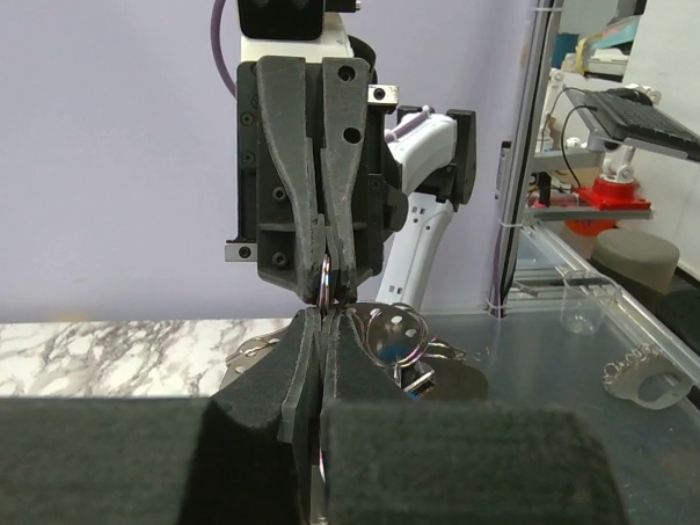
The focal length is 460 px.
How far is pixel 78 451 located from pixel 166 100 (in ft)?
2.524

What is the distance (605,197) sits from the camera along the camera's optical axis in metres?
1.327

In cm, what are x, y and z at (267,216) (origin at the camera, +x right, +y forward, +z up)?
(-3.8, 21.0, 2.1)

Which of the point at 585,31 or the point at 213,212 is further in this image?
the point at 585,31

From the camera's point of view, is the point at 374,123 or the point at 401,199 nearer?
the point at 374,123

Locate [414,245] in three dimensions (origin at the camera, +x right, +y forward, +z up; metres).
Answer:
(0.079, 0.565, 0.021)

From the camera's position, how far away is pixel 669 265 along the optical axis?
2170mm

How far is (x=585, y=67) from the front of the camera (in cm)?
356.3

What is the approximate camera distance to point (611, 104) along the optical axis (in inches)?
28.96

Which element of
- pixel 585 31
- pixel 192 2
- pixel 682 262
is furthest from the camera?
pixel 585 31

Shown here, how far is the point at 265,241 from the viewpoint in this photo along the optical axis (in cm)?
21.2

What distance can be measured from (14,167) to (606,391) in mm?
1011

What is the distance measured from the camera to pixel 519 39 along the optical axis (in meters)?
0.682

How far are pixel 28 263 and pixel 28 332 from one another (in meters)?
0.125

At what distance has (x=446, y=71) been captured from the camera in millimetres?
698

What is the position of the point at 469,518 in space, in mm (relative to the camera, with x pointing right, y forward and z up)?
(8, 29, -16)

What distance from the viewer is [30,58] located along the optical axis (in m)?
0.665

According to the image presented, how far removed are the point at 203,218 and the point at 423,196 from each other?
41.7 centimetres

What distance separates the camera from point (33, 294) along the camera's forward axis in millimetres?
846

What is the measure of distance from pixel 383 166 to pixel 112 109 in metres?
0.642

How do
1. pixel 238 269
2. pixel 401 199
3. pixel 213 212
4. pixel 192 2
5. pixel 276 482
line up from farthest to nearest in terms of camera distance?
pixel 238 269 → pixel 213 212 → pixel 192 2 → pixel 401 199 → pixel 276 482

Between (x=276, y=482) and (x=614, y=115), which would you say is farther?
(x=614, y=115)

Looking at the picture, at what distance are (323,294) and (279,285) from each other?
61 millimetres
